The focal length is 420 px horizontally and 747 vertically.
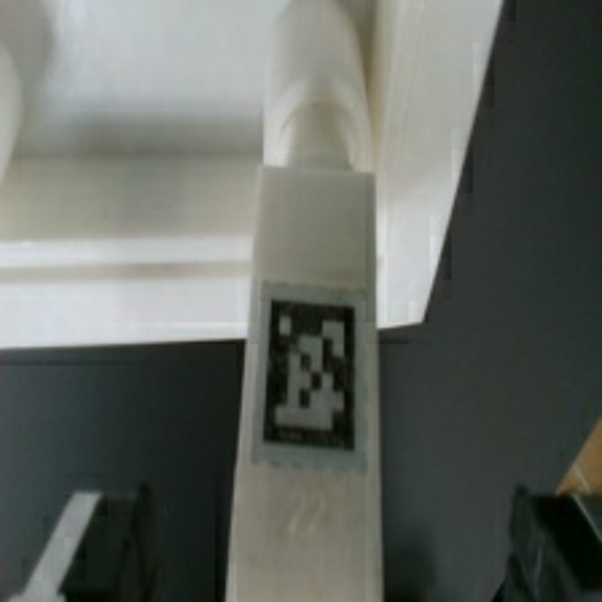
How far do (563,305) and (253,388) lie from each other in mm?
185

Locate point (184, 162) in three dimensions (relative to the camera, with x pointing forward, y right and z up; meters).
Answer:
(0.160, -0.046, 0.028)

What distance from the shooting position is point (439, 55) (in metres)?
0.119

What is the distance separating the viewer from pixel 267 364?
0.099 m

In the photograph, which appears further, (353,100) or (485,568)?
(485,568)

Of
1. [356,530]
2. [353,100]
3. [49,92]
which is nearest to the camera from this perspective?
[356,530]

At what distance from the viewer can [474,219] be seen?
0.186 m

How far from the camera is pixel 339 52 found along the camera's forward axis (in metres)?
0.128

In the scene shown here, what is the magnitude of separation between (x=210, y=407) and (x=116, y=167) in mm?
103

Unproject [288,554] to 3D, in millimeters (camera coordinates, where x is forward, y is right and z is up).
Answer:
(89, -3, -30)

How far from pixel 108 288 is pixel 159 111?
4.0 centimetres

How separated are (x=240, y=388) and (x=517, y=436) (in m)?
0.176

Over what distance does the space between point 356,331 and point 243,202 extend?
2.60 inches

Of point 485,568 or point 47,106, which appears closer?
point 47,106

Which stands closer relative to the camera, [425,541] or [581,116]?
[581,116]

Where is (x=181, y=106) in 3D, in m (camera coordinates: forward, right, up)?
(0.151, -0.044, 0.038)

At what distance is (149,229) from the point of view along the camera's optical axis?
14.5cm

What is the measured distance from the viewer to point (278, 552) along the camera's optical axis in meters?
0.089

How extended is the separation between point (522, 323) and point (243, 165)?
153mm

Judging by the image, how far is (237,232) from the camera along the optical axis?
0.147 meters

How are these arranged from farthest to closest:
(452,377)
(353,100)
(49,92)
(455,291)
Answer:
1. (452,377)
2. (455,291)
3. (49,92)
4. (353,100)

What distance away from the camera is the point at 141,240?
0.472 feet

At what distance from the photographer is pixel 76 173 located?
0.509 feet
